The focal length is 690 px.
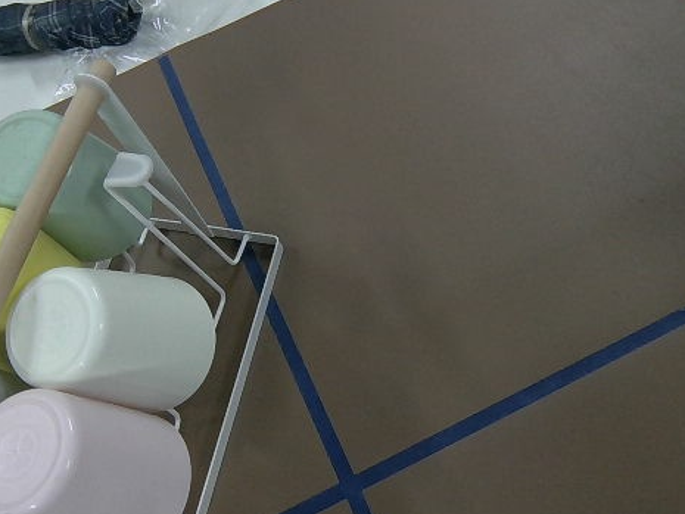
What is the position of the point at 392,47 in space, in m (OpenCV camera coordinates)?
(0.041, -0.171, 0.560)

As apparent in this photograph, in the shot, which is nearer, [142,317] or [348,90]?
[142,317]

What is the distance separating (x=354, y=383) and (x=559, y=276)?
0.501 ft

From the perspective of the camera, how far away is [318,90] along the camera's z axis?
0.553m

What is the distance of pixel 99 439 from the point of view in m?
0.298

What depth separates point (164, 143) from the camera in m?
0.555

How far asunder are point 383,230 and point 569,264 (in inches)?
5.05

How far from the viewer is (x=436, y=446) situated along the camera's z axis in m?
0.418

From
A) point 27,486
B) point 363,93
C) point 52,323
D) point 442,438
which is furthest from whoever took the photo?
point 363,93

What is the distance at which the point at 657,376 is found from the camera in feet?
1.359

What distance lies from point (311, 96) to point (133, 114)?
0.152 metres

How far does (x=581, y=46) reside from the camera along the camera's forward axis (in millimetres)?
529

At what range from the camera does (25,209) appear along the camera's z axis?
1.065ft

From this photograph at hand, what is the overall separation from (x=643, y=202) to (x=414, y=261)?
160 millimetres

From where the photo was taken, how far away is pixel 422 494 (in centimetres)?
40.8

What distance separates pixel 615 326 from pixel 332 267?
19.0 centimetres

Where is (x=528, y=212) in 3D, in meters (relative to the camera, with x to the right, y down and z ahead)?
(0.129, -0.031, 0.476)

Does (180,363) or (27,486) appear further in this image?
(180,363)

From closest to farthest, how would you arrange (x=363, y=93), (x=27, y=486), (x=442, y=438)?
1. (x=27, y=486)
2. (x=442, y=438)
3. (x=363, y=93)

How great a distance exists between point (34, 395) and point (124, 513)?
0.218 ft

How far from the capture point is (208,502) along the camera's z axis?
16.73 inches

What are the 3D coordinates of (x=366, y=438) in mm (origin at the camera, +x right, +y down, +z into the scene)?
(15, 113, 428)

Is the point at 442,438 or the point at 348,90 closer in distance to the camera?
the point at 442,438
